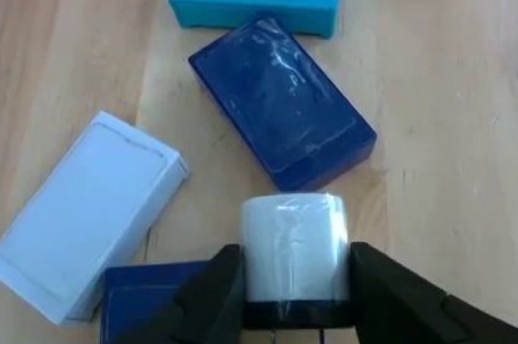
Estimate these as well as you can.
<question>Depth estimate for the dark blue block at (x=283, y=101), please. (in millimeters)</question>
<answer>129 millimeters</answer>
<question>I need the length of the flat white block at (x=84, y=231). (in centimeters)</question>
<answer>6 centimeters</answer>
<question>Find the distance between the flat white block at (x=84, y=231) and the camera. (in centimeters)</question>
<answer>12 centimeters</answer>
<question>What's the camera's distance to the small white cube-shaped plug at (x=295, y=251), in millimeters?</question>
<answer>97 millimeters</answer>
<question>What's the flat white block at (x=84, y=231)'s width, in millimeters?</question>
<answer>37 millimeters</answer>
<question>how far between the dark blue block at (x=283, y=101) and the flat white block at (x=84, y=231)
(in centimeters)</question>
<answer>7 centimeters</answer>
